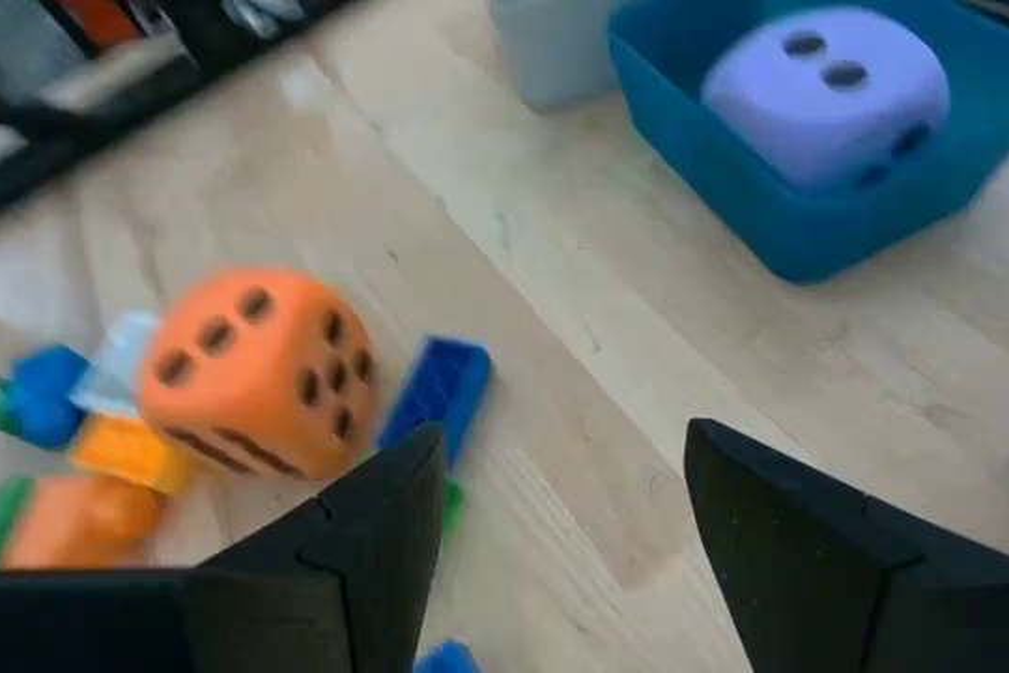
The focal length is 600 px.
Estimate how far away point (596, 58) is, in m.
0.383
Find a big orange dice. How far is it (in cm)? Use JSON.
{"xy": [255, 386], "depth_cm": 24.4}
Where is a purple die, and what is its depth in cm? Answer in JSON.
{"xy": [828, 90], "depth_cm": 24.2}
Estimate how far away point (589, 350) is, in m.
0.302
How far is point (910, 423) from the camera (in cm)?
24.4
